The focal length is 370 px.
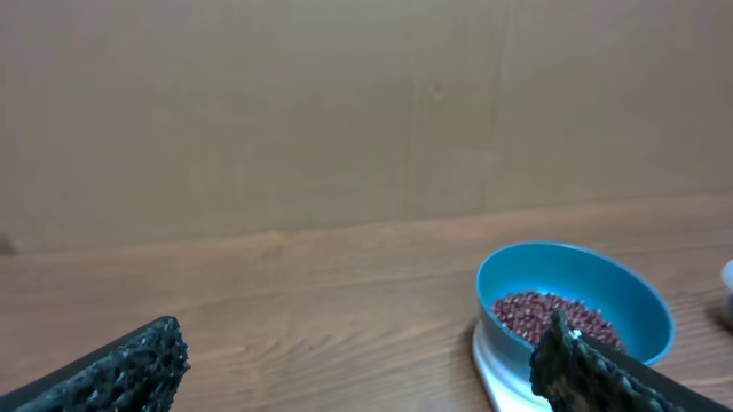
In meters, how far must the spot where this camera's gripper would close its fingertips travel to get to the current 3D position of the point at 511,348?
0.27

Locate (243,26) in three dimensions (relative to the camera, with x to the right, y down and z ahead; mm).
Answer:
(-172, -249, 508)

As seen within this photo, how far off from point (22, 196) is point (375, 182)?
21.59 inches

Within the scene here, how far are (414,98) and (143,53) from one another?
390 millimetres

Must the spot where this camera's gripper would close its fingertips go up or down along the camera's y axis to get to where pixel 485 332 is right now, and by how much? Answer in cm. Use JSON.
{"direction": "down", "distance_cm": 8.9}

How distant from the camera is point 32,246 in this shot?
604 millimetres

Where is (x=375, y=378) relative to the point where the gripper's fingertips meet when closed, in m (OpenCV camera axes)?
(0.008, 0.146, 0.296)

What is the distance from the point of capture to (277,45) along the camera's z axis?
525 mm

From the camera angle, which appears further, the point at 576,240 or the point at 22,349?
the point at 576,240

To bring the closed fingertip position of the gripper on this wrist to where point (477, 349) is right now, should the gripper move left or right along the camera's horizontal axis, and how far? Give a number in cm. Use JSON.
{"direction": "right", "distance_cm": 11.6}

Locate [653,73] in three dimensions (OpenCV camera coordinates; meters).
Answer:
(0.480, -0.226, 0.620)

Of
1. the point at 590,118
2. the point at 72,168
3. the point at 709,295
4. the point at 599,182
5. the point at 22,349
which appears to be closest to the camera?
the point at 22,349

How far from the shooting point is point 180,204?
0.61m

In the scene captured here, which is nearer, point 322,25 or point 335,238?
point 322,25

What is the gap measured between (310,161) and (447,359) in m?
0.36

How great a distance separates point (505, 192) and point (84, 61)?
686 mm

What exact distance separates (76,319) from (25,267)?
19.6 centimetres

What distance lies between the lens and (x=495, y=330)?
33.0 centimetres

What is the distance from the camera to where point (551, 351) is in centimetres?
9.4

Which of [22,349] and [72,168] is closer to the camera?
[22,349]

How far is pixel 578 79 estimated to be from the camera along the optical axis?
0.61 meters

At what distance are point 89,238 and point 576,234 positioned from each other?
81.2 cm

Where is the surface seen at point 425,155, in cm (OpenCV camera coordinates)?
(9.7, -8.9, 63.0)

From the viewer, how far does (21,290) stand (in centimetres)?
52.8

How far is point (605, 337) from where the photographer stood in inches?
14.38

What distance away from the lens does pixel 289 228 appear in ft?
2.15

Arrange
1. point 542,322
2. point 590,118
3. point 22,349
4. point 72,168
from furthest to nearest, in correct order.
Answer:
point 590,118, point 72,168, point 22,349, point 542,322
